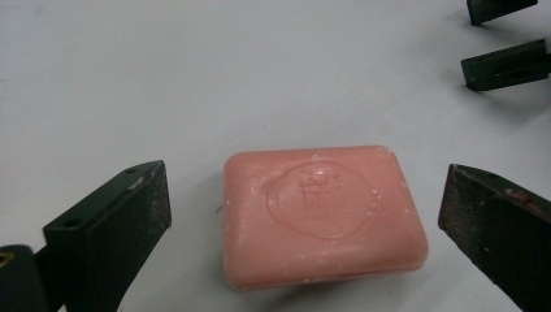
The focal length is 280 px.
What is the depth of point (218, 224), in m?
0.128
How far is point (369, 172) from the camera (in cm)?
11.4
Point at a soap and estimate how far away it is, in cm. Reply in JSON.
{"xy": [322, 215], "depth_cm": 10.3}
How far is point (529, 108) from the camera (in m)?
0.180
